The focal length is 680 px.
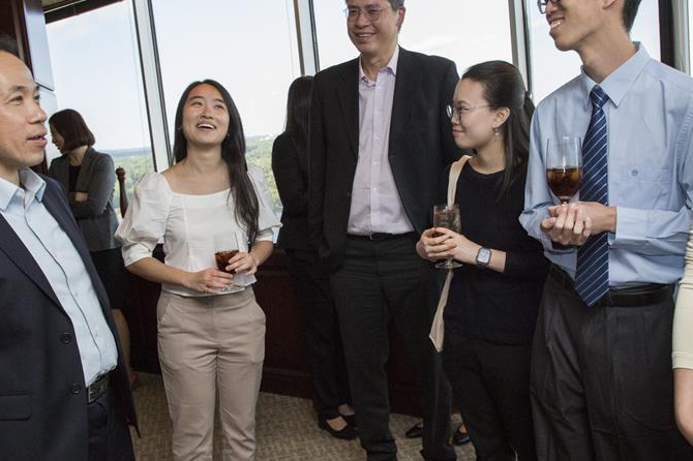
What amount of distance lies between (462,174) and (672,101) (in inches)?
27.9

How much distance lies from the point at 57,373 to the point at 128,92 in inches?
239

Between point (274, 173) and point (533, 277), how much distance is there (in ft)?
5.43

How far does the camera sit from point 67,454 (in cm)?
148

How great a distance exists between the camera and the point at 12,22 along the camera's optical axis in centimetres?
493

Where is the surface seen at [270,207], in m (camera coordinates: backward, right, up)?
(-2.63, -0.29, 0.09)

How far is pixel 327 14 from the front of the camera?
554 centimetres

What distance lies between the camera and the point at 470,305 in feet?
7.11

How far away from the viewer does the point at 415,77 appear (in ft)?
8.62

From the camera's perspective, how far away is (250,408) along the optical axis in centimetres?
258

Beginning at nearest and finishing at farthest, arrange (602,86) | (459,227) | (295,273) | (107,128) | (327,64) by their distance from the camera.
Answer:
(602,86)
(459,227)
(295,273)
(327,64)
(107,128)

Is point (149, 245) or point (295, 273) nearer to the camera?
point (149, 245)

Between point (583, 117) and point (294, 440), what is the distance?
2.33m

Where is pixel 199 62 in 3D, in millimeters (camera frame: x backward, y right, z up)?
(-6516, -1415, 1610)

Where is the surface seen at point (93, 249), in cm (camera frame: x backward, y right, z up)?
(-404, -152, -12)

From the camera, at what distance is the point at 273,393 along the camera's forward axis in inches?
164

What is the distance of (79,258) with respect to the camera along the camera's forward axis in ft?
5.47

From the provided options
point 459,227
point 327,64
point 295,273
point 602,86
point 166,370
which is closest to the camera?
point 602,86

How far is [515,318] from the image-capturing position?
209 centimetres

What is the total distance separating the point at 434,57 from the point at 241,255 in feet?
3.57

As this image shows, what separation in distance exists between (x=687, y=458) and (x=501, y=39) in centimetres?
354

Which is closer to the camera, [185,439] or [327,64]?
[185,439]

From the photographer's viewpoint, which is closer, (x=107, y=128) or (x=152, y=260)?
(x=152, y=260)
